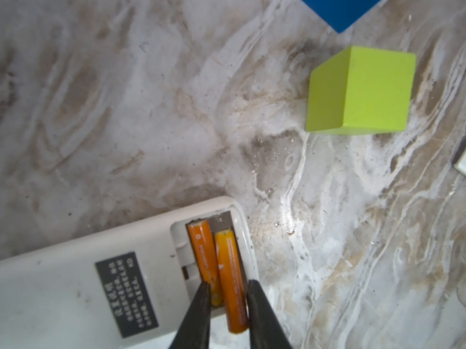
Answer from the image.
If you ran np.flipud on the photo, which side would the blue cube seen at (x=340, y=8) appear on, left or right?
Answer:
right
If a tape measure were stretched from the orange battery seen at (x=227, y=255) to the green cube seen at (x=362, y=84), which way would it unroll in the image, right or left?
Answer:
right
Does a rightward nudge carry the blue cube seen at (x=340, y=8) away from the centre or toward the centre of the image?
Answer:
away from the centre
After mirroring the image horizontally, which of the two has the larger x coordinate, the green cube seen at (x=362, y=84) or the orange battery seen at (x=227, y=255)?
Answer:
the orange battery
